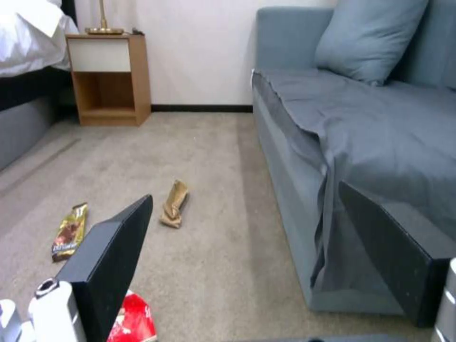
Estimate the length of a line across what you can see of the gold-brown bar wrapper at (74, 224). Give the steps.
True size ~ 19.4 cm
Endpoints: (61, 261), (82, 203)
Apparent size = sqrt((82 - 61)**2 + (261 - 203)**2) = 62 px
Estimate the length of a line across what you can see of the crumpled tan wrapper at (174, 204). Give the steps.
True size ~ 16.0 cm
Endpoints: (169, 226), (181, 181)
Apparent size = sqrt((181 - 169)**2 + (226 - 181)**2) = 47 px
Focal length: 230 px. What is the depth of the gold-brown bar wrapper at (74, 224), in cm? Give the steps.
Depth = focal length * true size / apparent size = 230 * 19.4 / 62 = 72.0 cm
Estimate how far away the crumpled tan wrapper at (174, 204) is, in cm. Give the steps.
Depth = focal length * true size / apparent size = 230 * 16.0 / 47 = 78.3 cm
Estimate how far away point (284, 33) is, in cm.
156.1
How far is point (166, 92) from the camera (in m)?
1.833
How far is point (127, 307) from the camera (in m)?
0.487
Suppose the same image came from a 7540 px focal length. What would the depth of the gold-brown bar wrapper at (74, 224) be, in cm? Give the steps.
Depth = focal length * true size / apparent size = 7540 * 19.4 / 62 = 2359.3 cm
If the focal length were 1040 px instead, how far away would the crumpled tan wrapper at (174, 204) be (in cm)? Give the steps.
Depth = focal length * true size / apparent size = 1040 * 16.0 / 47 = 354.0 cm
